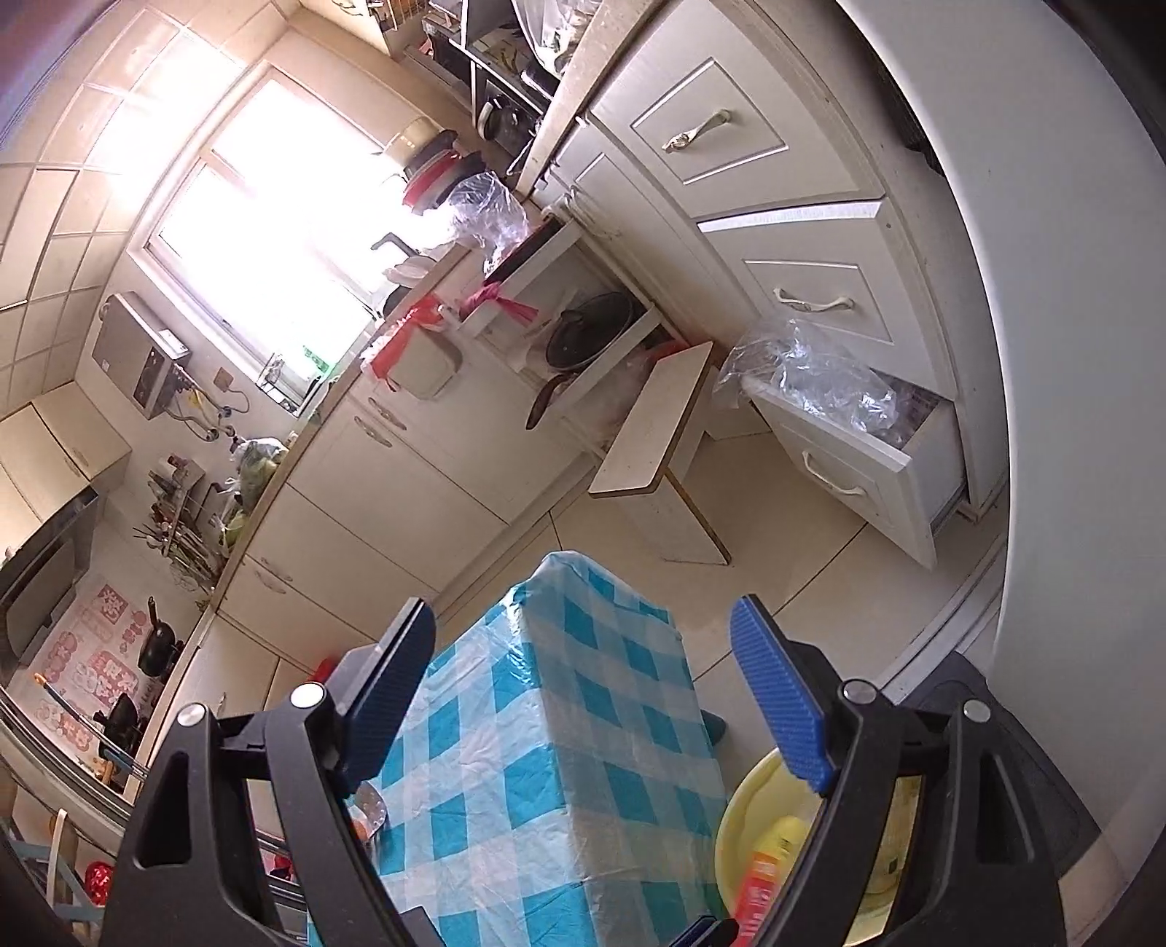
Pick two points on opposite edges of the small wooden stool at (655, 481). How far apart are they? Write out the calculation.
Real size ≈ 37.4 cm
Endpoints: (647, 379), (662, 557)
Size in the image = √((662 - 647)² + (557 - 379)²) = 179 px
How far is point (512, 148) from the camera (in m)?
1.174
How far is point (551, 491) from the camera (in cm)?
141.2
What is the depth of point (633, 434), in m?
0.846
